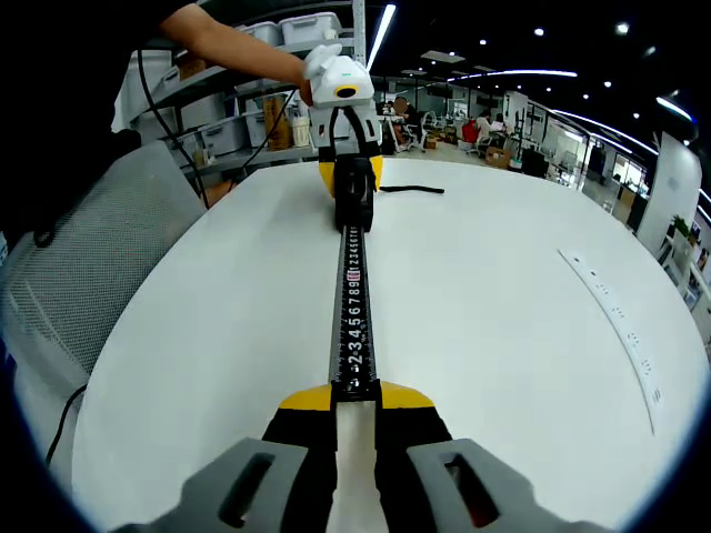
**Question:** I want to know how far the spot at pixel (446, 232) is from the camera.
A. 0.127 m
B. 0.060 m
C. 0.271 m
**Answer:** C. 0.271 m

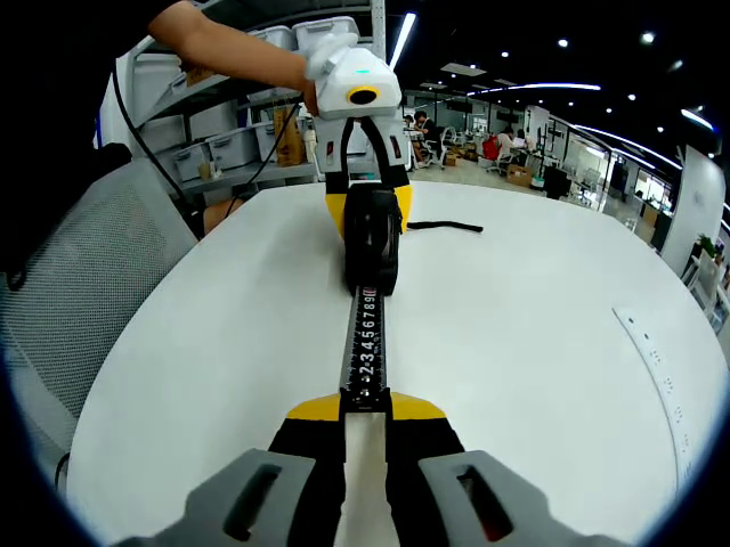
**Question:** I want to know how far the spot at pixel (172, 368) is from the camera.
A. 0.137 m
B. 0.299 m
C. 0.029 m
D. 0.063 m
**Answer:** A. 0.137 m

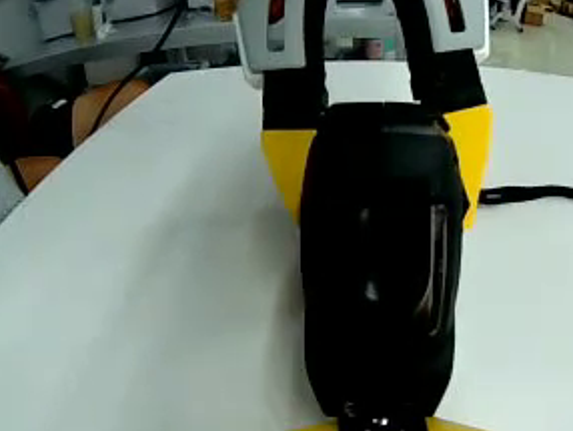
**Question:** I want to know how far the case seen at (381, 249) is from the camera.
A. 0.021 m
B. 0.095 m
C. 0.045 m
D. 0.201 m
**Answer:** B. 0.095 m

